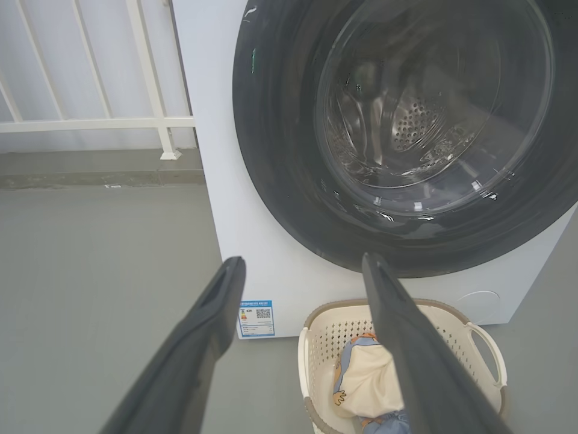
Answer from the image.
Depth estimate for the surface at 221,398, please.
About 513 mm from the camera.
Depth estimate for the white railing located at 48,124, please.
About 986 mm from the camera.
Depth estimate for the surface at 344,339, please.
About 541 mm from the camera.
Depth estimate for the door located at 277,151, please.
About 352 mm from the camera.
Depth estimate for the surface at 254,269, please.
About 479 mm from the camera.
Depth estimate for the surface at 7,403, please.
About 511 mm from the camera.
